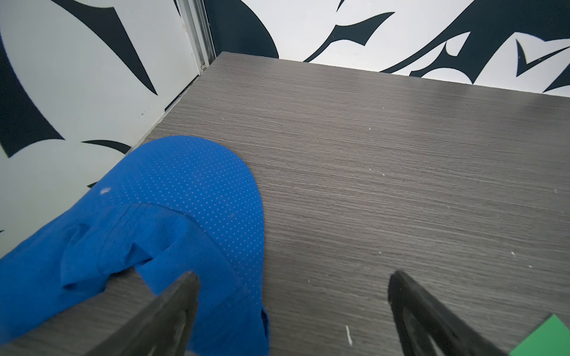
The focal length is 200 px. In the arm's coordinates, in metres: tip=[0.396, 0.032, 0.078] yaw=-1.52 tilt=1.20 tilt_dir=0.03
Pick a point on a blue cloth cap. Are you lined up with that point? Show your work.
Blue cloth cap: pixel (185, 200)
Where the gripper would land if lowered straight down: (286, 312)
Gap right in the picture ~ -0.076 m
Gap up in the picture ~ 0.059 m
Picture right, in the arm's axes = (cos(yaw), sin(yaw)) = (cos(-1.52), sin(-1.52)) = (0.051, -0.999)
Picture up, in the arm's axes = (-sin(yaw), cos(yaw)) = (0.999, 0.051)
Move = gap right * picture right + gap up * picture up = -0.076 * (0.051, -0.999) + 0.059 * (0.999, 0.051) = (0.055, 0.079) m
Target = tip + move = (0.396, 0.032) + (0.055, 0.079) = (0.451, 0.111) m
Length of the move = sqrt(0.055**2 + 0.079**2) = 0.096 m
Lined up (within 0.02 m)? 0.096 >= 0.02, so no
